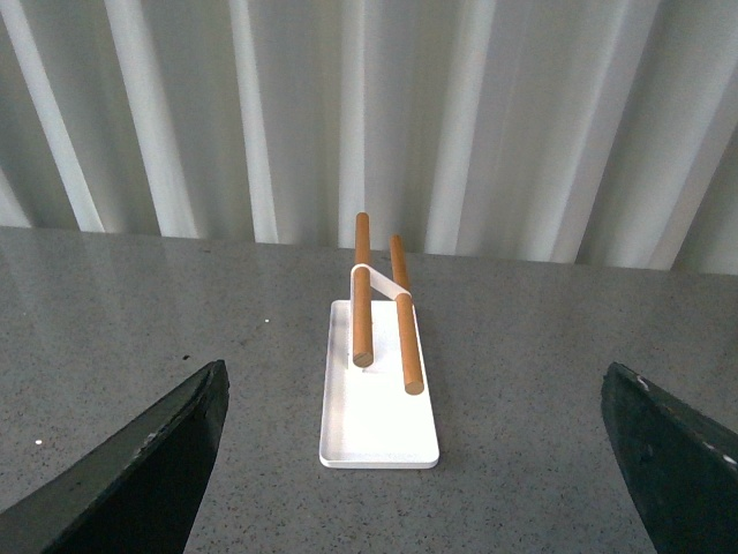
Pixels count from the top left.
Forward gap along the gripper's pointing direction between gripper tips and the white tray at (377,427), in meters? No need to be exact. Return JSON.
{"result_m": 0.23}
